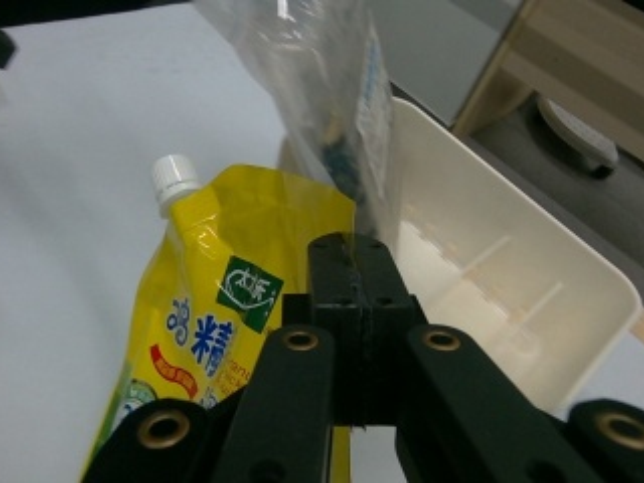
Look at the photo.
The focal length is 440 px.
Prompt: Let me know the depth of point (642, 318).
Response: Estimated at 0.43 m.

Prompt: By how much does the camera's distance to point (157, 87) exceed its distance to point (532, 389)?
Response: Something like 0.13 m.

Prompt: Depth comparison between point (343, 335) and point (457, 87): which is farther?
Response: Point (457, 87) is farther.

